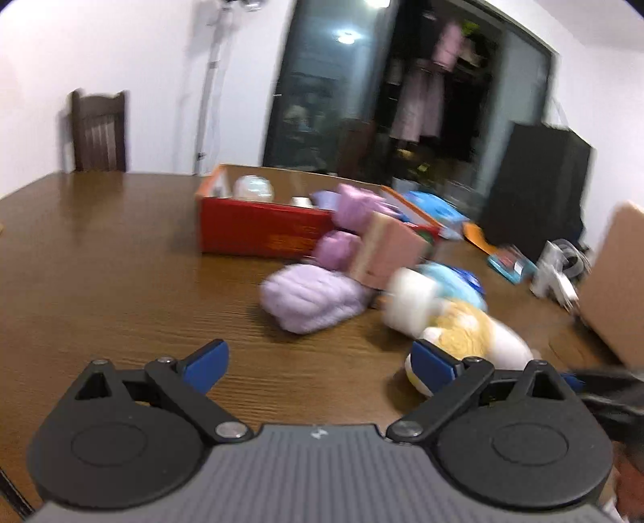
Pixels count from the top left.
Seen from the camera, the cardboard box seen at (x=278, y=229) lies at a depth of 35 centimeters.
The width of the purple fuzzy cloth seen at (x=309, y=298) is 6 centimeters.
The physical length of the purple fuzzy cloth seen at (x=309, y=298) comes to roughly 9 centimeters.
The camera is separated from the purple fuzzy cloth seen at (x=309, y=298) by 25 centimeters.
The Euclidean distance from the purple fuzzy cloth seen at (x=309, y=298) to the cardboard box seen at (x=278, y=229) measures 13 centimeters.
